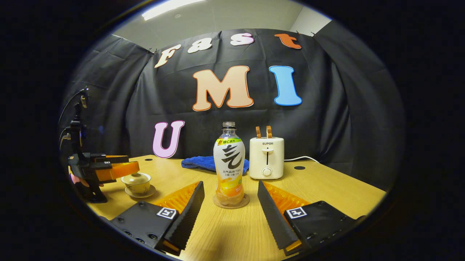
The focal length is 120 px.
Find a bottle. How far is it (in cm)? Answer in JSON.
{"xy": [228, 148], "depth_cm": 21.3}
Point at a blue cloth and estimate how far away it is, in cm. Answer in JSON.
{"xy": [201, 162], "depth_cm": 49.3}
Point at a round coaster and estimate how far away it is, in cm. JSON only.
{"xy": [246, 199], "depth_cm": 25.6}
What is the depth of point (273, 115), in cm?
63.1
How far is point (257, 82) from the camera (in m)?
0.65
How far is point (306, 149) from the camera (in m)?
0.59
